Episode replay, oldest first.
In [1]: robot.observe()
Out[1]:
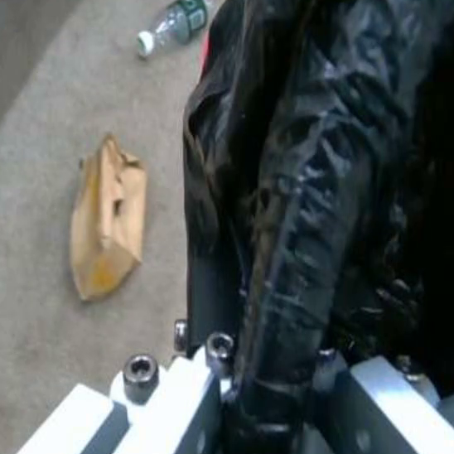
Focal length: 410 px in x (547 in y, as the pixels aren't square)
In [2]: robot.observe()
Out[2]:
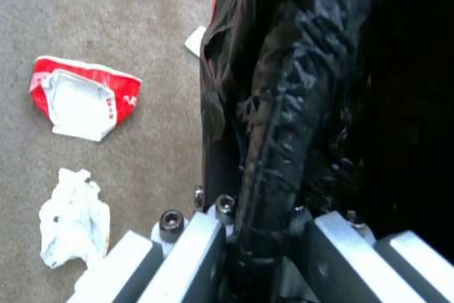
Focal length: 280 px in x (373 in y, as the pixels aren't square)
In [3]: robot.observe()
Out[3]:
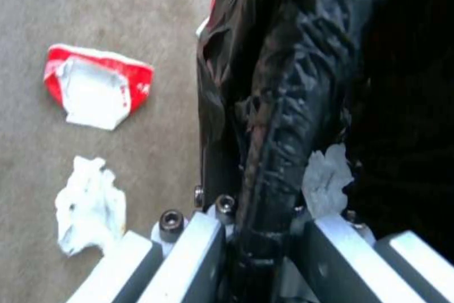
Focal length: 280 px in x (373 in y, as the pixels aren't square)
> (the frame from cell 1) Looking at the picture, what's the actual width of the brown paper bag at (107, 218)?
About 10.0 cm
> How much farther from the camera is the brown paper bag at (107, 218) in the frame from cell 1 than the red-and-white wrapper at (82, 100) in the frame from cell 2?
11.6 cm
